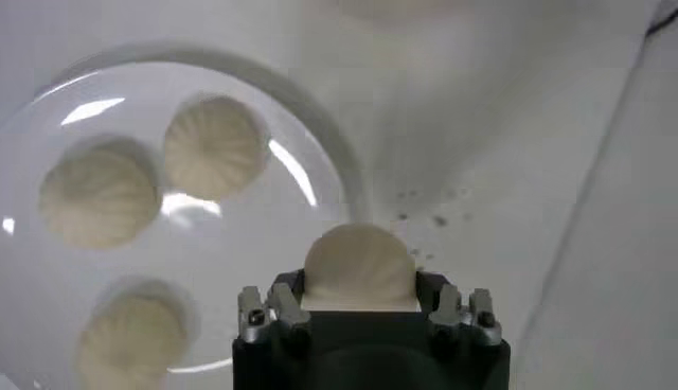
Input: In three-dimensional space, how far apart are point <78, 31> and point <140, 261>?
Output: about 205 mm
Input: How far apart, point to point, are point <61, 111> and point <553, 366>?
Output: about 534 mm
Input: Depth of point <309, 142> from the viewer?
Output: about 315 mm
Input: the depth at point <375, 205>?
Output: about 354 mm
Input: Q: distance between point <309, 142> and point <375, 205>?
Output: about 93 mm
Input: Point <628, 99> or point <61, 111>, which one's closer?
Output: point <61, 111>
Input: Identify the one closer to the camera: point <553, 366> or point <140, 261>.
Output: point <140, 261>
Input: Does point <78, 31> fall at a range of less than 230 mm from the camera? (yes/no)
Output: no
